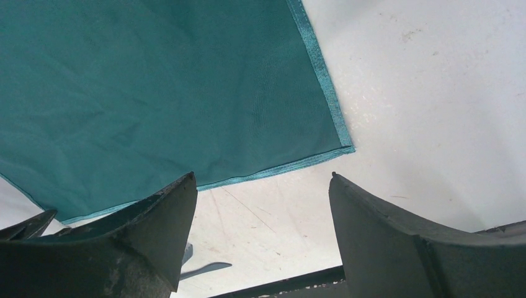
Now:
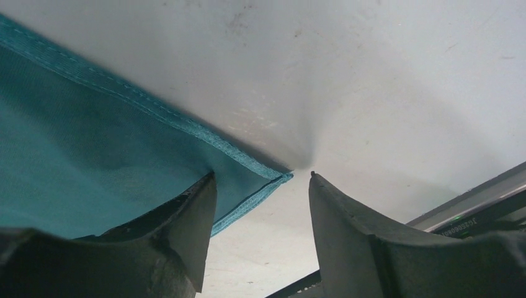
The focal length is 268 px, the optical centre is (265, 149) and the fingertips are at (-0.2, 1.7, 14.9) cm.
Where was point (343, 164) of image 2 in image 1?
[411, 158]
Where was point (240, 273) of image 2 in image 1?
[279, 238]
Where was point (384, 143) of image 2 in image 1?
[449, 151]
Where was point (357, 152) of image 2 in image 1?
[426, 151]
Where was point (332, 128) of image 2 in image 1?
[420, 124]
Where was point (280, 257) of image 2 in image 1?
[318, 233]
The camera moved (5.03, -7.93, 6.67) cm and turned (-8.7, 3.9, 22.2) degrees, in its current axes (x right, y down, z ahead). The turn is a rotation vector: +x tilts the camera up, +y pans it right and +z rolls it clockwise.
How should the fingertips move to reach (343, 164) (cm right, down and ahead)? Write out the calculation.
Same point in image 1: (411, 158)
Lens distortion: small
Without the rotation = (411, 158) rotated by (8.7, -3.9, -22.2) degrees = (376, 67)
Disparity in y = 67 - 164 = -97 px
Pixels from centre = 67 - 149 = -82 px
Depth = (focal length * move down - pixels from centre * move ahead) / disparity = (268 * (-7.93) - (-82) * 6.67) / (-97) = (-2125.24 - (-546.94)) / (-97) = -1578.3 / (-97) = 16.3 cm
Right of the camera = (x - centre x) * depth / focal length = (343 - 265) * 16.3 / 268 = 4.7 cm
Down from the camera = (y - centre y) * depth / focal length = (164 - 149) * 16.3 / 268 = 0.9 cm
From the fingertips = (right, down, depth) - fingertips = (4.7, 0.9, 16.3) - (-0.2, 1.7, 14.9) = (4.9, -0.8, 1.4) cm
Would the fingertips close on that exact spot? maybe
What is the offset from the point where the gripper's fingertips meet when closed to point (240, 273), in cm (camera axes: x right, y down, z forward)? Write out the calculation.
Same point in image 1: (279, 238)
Lens distortion: small
Without the rotation = (279, 238) rotated by (8.7, -3.9, -22.2) degrees = (285, 187)
Disparity in y = 187 - 273 = -86 px
Pixels from centre = 187 - 149 = 38 px
Depth = (focal length * move down - pixels from centre * move ahead) / disparity = (268 * (-7.93) - 38 * 6.67) / (-86) = (-2125.24 - 253.46) / (-86) = -2378.7 / (-86) = 27.7 cm
Right of the camera = (x - centre x) * depth / focal length = (240 - 265) * 27.7 / 268 = -2.6 cm
Down from the camera = (y - centre y) * depth / focal length = (273 - 149) * 27.7 / 268 = 12.8 cm
From the fingertips = (right, down, depth) - fingertips = (-2.6, 12.8, 27.7) - (-0.2, 1.7, 14.9) = (-2.4, 11.1, 12.8) cm
Would the fingertips close on that exact spot? no
